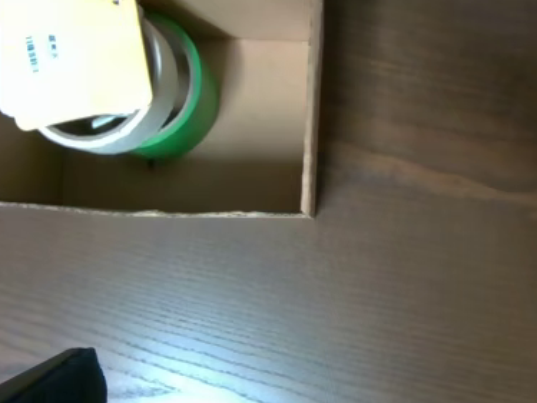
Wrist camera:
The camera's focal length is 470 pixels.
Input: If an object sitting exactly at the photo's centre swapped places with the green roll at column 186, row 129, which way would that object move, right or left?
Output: left
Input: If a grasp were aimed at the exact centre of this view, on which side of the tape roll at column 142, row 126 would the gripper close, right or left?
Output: right
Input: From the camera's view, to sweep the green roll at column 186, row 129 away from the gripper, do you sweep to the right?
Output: no
